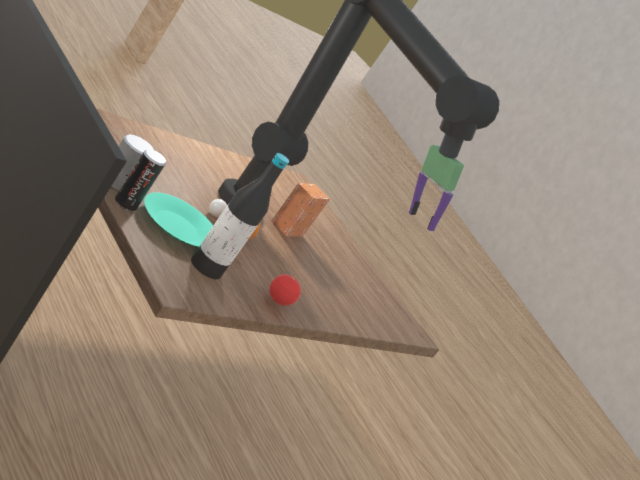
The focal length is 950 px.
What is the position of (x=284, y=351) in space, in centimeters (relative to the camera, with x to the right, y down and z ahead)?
(-12.5, 39.2, 332.6)

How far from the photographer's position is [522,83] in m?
6.032

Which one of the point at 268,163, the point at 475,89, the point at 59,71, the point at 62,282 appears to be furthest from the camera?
the point at 62,282

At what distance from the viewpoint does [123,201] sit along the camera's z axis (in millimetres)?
2005

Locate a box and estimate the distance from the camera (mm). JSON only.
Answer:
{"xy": [300, 209], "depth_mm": 2396}

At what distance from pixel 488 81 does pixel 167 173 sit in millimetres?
4365

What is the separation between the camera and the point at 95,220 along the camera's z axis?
128.79 inches

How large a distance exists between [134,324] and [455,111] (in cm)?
138.5

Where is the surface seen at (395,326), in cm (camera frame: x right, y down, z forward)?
(19.0, 21.7, 237.7)

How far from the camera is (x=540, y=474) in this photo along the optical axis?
3762mm

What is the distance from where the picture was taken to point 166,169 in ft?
7.583

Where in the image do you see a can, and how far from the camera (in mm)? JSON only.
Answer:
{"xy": [140, 180], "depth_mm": 1984}

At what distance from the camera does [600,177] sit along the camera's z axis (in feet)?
17.331

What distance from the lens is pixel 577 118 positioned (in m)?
5.562

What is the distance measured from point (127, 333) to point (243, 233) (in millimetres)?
1025

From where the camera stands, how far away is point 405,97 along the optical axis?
22.904 feet

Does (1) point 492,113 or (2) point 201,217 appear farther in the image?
(2) point 201,217

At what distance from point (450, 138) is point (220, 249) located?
538 mm

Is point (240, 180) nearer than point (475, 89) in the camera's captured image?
No
